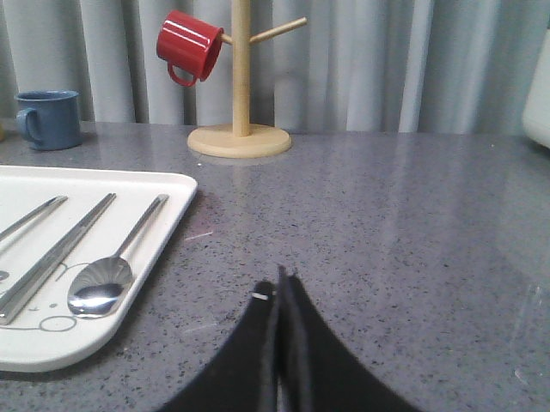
| the spoon near (x=104, y=286) distance from viewpoint | 265 millimetres. |
| z offset the spot at (x=73, y=171) from the spot at (x=278, y=354) | 357 millimetres. |
| the spoon near (x=104, y=286) ↔ the spot at (x=261, y=347) distance | 214 millimetres. |
| lens-to-spot at (x=64, y=172) distance | 448 millimetres. |
| the spot at (x=430, y=78) depth (from camera) | 677 millimetres. |
| more distant of the spot at (x=261, y=347) / the spot at (x=122, y=222) | The spot at (x=122, y=222). |
